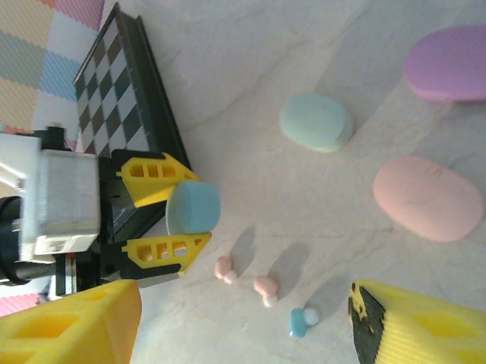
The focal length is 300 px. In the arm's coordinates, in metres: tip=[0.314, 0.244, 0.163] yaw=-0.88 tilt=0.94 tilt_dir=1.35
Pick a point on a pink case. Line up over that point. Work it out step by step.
Pink case: pixel (427, 199)
Spot straight below the gripper: (384, 271)
Offset right in the image ≈ 0.036 m
Offset up in the image ≈ 0.043 m
Image right, in the arm's axes = (cos(yaw), sin(yaw)) = (cos(-0.88), sin(-0.88)) = (0.637, -0.771)
Image up, in the arm's axes = (-sin(yaw), cos(yaw)) = (0.771, 0.637)
Move = offset right * image right + offset up * image up = 0.036 * (0.637, -0.771) + 0.043 * (0.771, 0.637) = (0.056, 0.000) m
Goal = tip + move = (0.314, 0.244) + (0.056, 0.000) = (0.370, 0.244) m
Length of the move = sqrt(0.056^2 + 0.000^2) = 0.056 m
Lined up before the move (within 0.02 m)? 0.056 >= 0.02, so no
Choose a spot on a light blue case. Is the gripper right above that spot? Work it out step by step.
Light blue case: pixel (190, 205)
Spot straight below the gripper: (384, 271)
Offset right in the image ≈ -0.097 m
Offset up in the image ≈ 0.047 m
Image right, in the arm's axes = (cos(yaw), sin(yaw)) = (cos(-0.88), sin(-0.88)) = (0.637, -0.771)
Image up, in the arm's axes = (-sin(yaw), cos(yaw)) = (0.771, 0.637)
Move = offset right * image right + offset up * image up = -0.097 * (0.637, -0.771) + 0.047 * (0.771, 0.637) = (-0.026, 0.105) m
Goal = tip + move = (0.314, 0.244) + (-0.026, 0.105) = (0.288, 0.349) m
Length of the move = sqrt((-0.026)^2 + 0.105^2) = 0.108 m
Lined up (within 0.02 m)? 0.108 >= 0.02, so no
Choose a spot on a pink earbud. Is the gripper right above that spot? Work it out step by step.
Pink earbud: pixel (224, 268)
Spot straight below the gripper: (384, 271)
Offset right in the image ≈ -0.143 m
Offset up in the image ≈ 0.000 m
Image right, in the arm's axes = (cos(yaw), sin(yaw)) = (cos(-0.88), sin(-0.88)) = (0.637, -0.771)
Image up, in the arm's axes = (-sin(yaw), cos(yaw)) = (0.771, 0.637)
Move = offset right * image right + offset up * image up = -0.143 * (0.637, -0.771) + 0.000 * (0.771, 0.637) = (-0.091, 0.110) m
Goal = tip + move = (0.314, 0.244) + (-0.091, 0.110) = (0.223, 0.354) m
Length of the move = sqrt((-0.091)^2 + 0.110^2) = 0.143 m
Lined up (within 0.02 m)? 0.143 >= 0.02, so no
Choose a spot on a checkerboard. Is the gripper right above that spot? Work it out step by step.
Checkerboard: pixel (121, 98)
Spot straight below the gripper: (384, 271)
Offset right in the image ≈ -0.308 m
Offset up in the image ≈ 0.227 m
Image right, in the arm's axes = (cos(yaw), sin(yaw)) = (cos(-0.88), sin(-0.88)) = (0.637, -0.771)
Image up, in the arm's axes = (-sin(yaw), cos(yaw)) = (0.771, 0.637)
Move = offset right * image right + offset up * image up = -0.308 * (0.637, -0.771) + 0.227 * (0.771, 0.637) = (-0.021, 0.382) m
Goal = tip + move = (0.314, 0.244) + (-0.021, 0.382) = (0.293, 0.626) m
Length of the move = sqrt((-0.021)^2 + 0.382^2) = 0.383 m
Lined up (within 0.02 m)? 0.383 >= 0.02, so no
